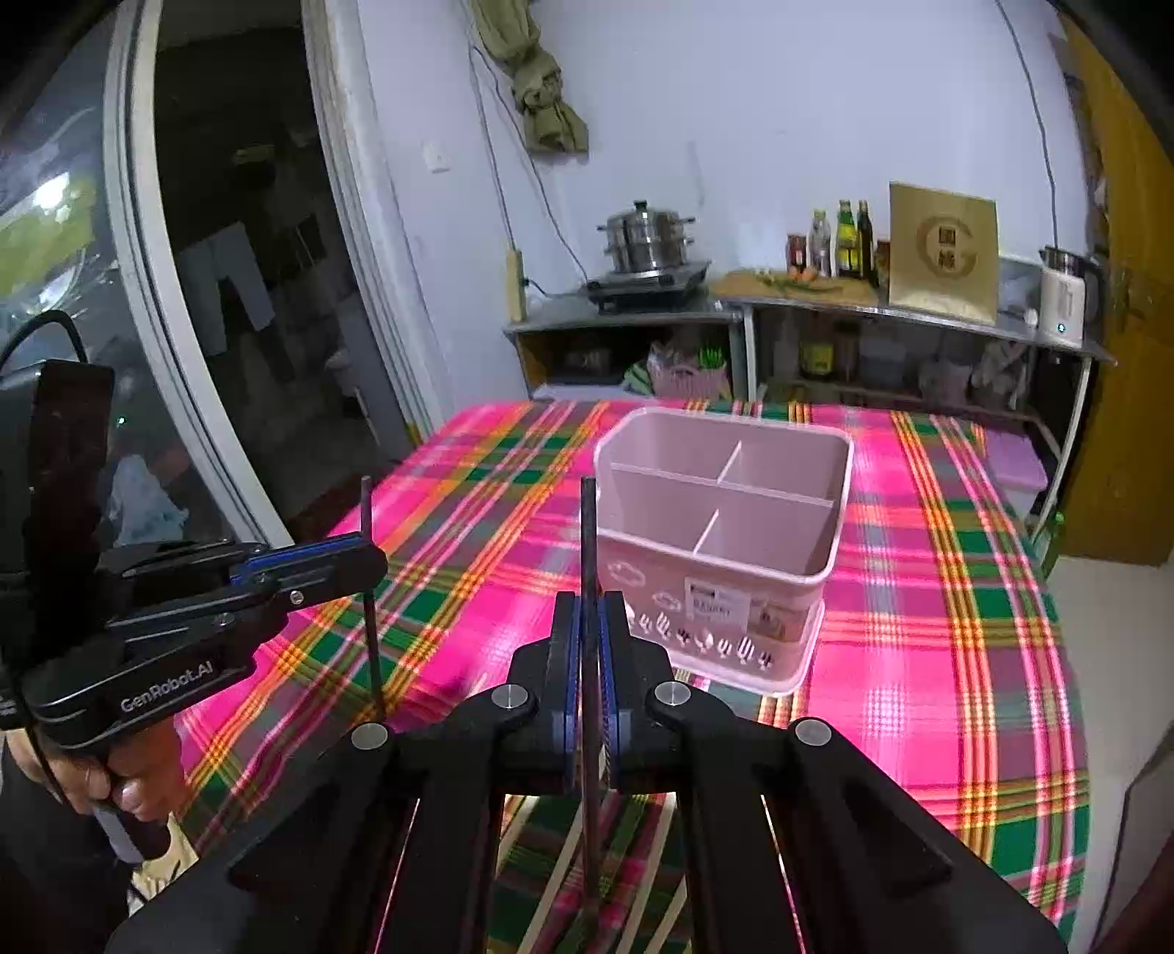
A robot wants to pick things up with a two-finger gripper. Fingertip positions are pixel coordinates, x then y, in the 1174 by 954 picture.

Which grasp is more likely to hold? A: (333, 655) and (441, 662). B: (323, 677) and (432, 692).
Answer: A

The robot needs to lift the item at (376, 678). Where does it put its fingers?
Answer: [[354, 691], [403, 627]]

